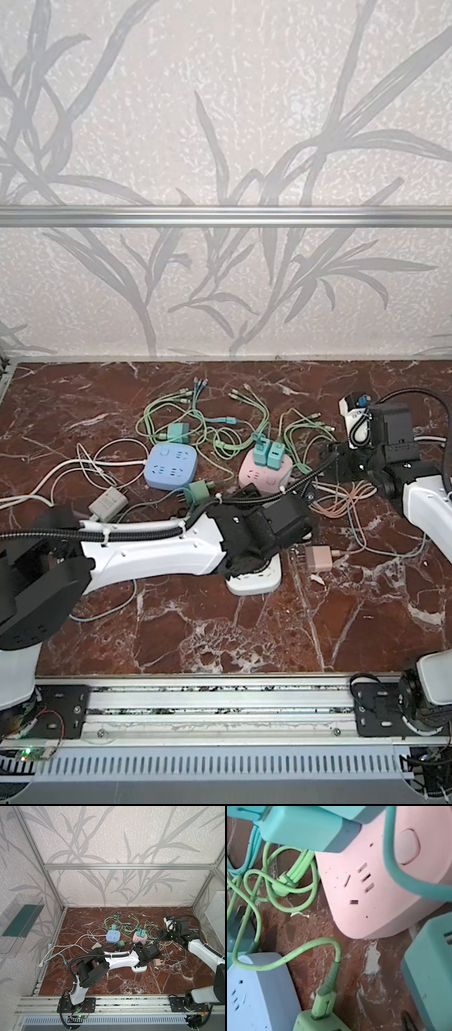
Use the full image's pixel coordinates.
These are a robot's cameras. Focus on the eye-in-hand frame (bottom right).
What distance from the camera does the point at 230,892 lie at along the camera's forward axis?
0.388m

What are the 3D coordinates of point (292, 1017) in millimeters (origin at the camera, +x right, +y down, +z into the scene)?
(-31, 69, 264)

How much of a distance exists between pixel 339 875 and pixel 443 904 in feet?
0.213

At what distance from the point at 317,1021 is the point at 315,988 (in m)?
0.037

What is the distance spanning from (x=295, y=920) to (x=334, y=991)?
0.081m

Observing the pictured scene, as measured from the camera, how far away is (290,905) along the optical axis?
0.964 ft

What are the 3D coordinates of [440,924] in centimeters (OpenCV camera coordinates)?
(4.4, 0.3, 12.9)

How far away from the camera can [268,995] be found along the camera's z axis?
26.5 centimetres

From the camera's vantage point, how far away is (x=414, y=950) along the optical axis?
5.66 inches

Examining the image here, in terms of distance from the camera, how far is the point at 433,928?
0.129 m

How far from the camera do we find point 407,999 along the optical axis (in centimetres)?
19.0

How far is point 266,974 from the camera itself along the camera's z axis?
274mm

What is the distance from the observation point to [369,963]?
21.6 cm

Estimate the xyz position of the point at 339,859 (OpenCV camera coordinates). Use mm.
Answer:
(2, -33, 192)

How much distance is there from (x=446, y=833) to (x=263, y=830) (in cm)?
8.9

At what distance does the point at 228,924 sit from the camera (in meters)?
0.323

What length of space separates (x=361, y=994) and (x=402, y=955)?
0.045 m
